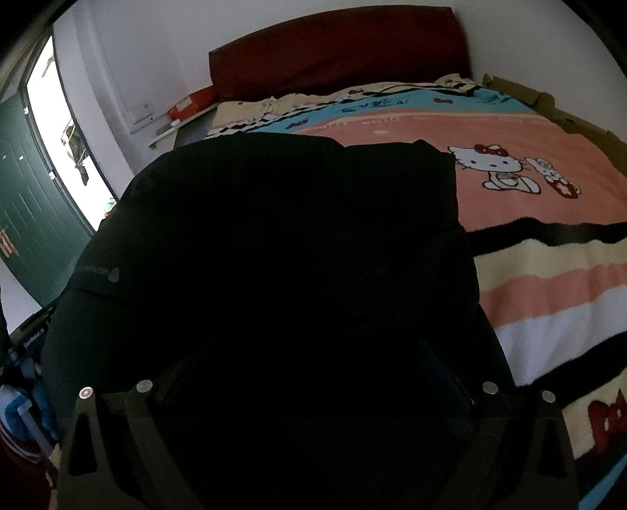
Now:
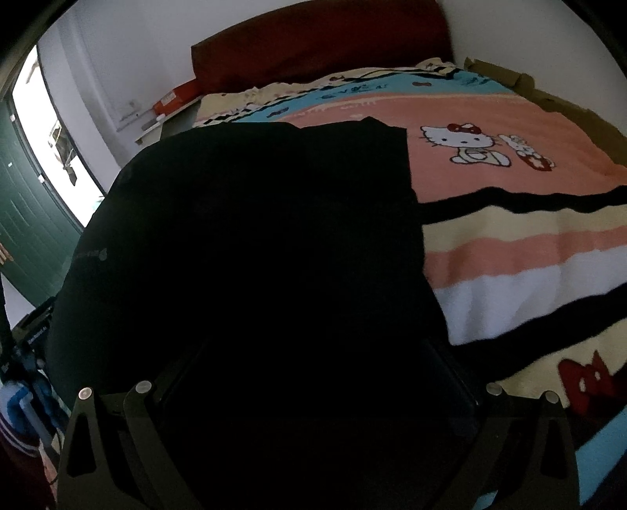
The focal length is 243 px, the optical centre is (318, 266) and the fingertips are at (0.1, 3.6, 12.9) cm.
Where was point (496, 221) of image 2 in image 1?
[534, 256]
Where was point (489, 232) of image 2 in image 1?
[528, 269]
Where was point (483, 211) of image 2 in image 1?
[521, 245]
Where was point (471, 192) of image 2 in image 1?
[507, 223]
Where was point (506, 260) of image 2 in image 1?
[544, 300]
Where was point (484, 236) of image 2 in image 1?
[524, 273]
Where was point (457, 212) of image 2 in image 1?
[495, 245]
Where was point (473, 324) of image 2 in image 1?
[513, 370]
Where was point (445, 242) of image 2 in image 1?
[486, 279]
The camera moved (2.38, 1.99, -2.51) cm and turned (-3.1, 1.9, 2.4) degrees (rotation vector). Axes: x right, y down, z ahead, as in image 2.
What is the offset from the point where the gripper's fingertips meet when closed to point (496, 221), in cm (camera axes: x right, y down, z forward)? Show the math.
Match in image 1: (534, 256)
Lens distortion: too large to triangulate
Depth by eye ≈ 21.2 cm
Right of the camera ≈ 19.8 cm
Down from the camera ≈ -5.1 cm
From the fingertips = (right, down, depth) − fingertips = (19.8, -5.1, 21.2) − (0.1, 3.6, 12.9) = (19.7, -8.7, 8.3) cm
If I closed now, would that point be between the fingertips? no
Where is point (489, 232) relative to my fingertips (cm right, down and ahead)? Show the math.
Match in image 1: (528, 269)
Lens distortion: too large to triangulate
Depth by eye ≈ 20.6 cm
Right of the camera ≈ 17.9 cm
Down from the camera ≈ -3.6 cm
From the fingertips = (right, down, depth) − fingertips = (17.9, -3.6, 20.6) − (0.1, 3.6, 12.9) = (17.8, -7.2, 7.7) cm
If I closed now, would that point be between the fingertips? no
